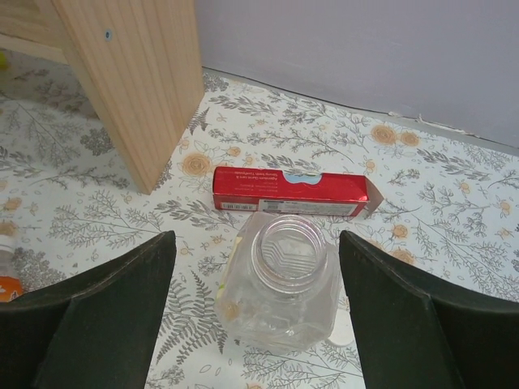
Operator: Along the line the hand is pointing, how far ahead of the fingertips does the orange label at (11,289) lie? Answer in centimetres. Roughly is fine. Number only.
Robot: 5
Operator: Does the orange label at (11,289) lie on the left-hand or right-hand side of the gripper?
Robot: left
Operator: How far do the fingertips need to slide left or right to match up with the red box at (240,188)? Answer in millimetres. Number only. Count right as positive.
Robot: -22
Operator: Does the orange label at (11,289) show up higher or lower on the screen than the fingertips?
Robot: Lower
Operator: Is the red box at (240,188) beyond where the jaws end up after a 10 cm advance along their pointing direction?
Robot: Yep
